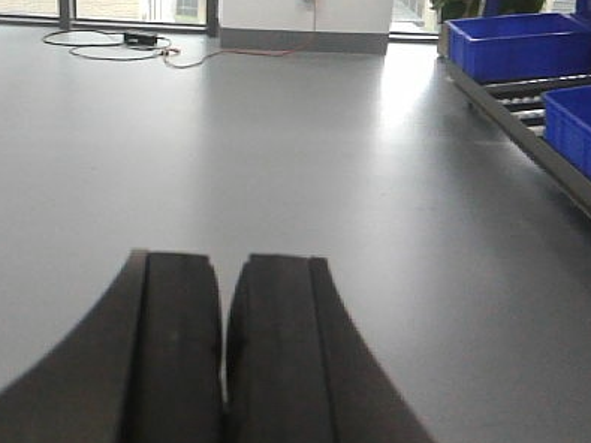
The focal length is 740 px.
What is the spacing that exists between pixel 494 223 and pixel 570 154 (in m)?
0.28

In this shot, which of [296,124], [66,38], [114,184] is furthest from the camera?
[66,38]

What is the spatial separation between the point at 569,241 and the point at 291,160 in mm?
859

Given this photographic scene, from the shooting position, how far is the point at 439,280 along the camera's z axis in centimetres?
189.6

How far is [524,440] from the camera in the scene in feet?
4.73

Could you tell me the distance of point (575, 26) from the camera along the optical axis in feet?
9.40

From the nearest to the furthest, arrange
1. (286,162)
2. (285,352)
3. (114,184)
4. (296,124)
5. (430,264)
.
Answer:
(285,352) < (430,264) < (114,184) < (286,162) < (296,124)

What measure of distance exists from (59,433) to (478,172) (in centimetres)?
252.0

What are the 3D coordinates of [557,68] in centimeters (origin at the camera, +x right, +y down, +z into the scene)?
(93.6, -55.8, 275.9)

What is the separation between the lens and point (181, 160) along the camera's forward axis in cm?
240.4

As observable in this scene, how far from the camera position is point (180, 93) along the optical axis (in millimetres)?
3004

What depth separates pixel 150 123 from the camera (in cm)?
267.5

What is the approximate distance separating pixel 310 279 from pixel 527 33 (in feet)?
10.14

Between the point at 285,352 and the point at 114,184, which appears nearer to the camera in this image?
the point at 285,352

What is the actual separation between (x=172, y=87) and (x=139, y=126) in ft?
1.59

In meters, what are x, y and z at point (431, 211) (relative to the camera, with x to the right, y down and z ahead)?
(0.394, -0.032, 2.229)

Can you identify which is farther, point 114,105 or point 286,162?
point 114,105

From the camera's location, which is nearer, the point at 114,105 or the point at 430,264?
the point at 430,264

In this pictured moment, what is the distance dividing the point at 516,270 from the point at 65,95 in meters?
1.84

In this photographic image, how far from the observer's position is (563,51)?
2.73 metres

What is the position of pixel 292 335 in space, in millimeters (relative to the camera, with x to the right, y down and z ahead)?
(0, 15, 102)

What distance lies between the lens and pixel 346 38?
3782mm

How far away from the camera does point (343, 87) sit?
10.676 feet
